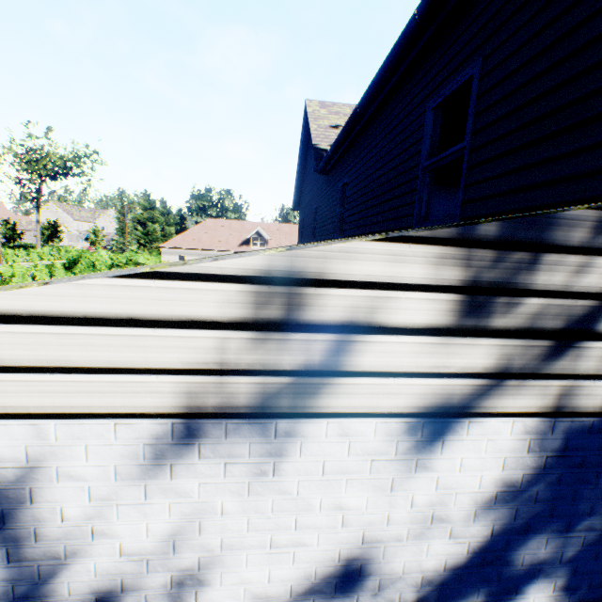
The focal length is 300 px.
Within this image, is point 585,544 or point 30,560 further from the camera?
point 585,544

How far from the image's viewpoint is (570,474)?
4.19ft

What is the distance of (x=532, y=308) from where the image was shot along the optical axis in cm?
112

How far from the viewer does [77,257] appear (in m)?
24.5

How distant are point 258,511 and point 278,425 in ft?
1.18

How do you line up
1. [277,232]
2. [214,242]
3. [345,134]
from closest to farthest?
[345,134], [214,242], [277,232]

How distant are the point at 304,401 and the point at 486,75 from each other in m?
3.53

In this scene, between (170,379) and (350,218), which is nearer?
(170,379)

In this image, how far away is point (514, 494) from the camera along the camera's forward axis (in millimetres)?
1263

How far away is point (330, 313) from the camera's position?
1043mm

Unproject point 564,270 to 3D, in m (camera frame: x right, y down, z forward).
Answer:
(0.97, -0.11, 1.11)

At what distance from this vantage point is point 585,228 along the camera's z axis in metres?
1.09

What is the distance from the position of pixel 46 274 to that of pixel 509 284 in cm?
3079

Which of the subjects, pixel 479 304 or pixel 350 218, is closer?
pixel 479 304

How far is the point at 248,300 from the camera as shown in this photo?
101cm

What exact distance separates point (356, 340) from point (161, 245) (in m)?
43.4

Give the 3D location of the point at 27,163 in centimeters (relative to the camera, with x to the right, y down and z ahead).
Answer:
(-4531, -2285, 4991)

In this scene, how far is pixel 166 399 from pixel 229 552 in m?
0.68

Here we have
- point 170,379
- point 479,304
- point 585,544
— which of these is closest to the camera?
point 170,379

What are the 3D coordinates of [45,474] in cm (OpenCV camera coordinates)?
(-88, 60, 104)

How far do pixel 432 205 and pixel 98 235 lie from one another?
221 feet

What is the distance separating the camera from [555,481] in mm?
1274

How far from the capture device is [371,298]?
1.05 meters
